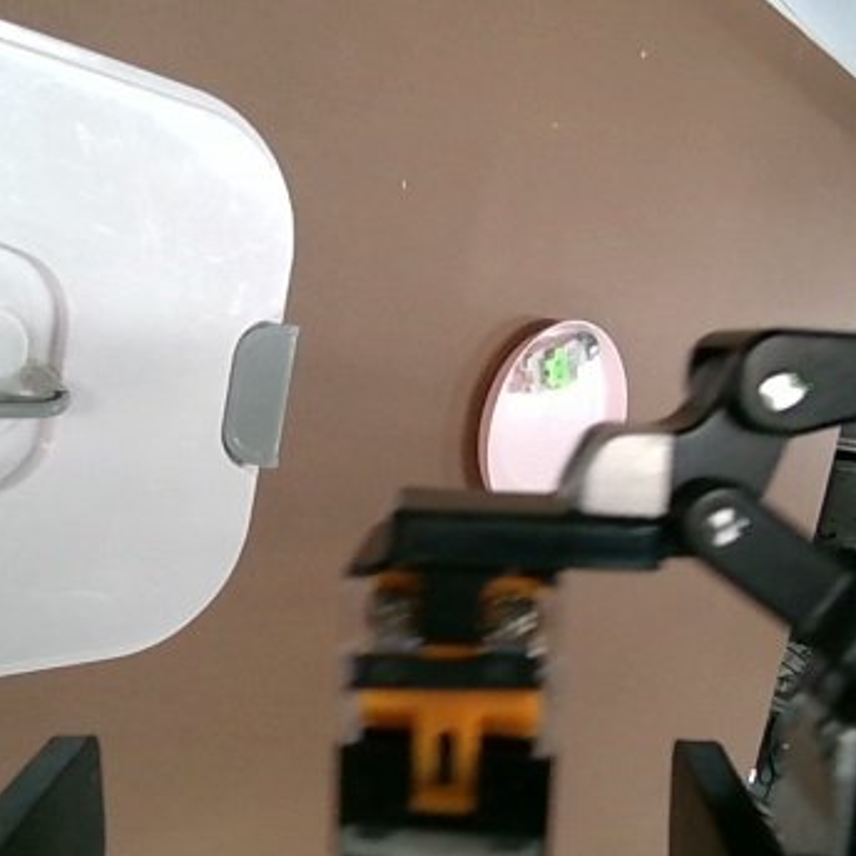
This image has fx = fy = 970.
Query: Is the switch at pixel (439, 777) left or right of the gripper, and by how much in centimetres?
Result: 0.9 centimeters right
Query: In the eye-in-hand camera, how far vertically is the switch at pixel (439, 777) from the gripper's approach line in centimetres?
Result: 0.3 centimeters up
